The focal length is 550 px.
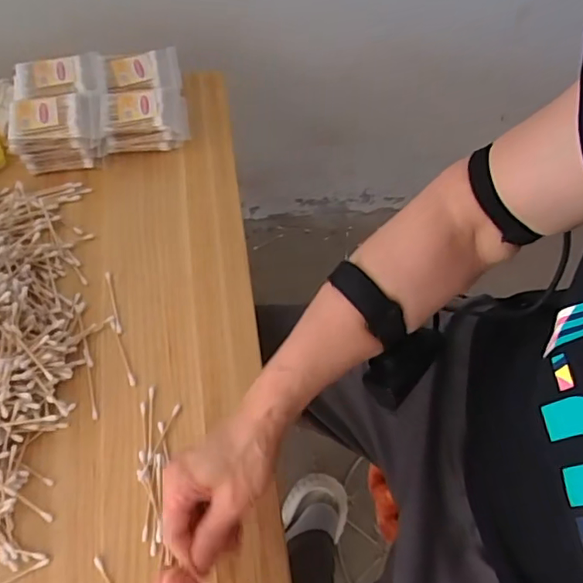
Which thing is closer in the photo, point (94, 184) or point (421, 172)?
point (94, 184)

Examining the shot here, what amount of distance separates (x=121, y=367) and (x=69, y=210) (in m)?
0.18

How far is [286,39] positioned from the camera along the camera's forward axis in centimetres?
62.7

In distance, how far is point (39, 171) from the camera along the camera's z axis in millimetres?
571

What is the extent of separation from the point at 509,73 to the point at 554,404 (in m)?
0.62

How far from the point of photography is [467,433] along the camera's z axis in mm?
461

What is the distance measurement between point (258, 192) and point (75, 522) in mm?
630

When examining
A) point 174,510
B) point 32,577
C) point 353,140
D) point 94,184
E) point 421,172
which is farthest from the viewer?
point 421,172

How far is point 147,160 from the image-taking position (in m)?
0.58

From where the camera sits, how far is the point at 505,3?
64.3cm

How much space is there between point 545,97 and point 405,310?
62.3cm

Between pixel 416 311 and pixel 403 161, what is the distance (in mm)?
577

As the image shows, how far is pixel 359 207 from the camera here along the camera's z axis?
3.309 ft

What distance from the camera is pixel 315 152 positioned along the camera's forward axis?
0.86 meters

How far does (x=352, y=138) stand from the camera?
2.744 ft

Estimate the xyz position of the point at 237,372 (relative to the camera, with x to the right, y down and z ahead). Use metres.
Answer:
(-0.050, 0.076, 0.512)

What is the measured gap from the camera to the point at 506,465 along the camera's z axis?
437 mm

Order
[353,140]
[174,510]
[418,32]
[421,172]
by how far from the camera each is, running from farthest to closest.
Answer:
[421,172], [353,140], [418,32], [174,510]

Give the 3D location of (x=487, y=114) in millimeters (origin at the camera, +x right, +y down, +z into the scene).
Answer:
(299, -269, 831)

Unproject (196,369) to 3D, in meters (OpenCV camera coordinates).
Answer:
(-0.089, 0.073, 0.508)

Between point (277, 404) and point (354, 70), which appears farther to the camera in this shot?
point (354, 70)

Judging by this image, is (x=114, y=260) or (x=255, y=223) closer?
(x=114, y=260)

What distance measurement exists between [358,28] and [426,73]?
0.470ft
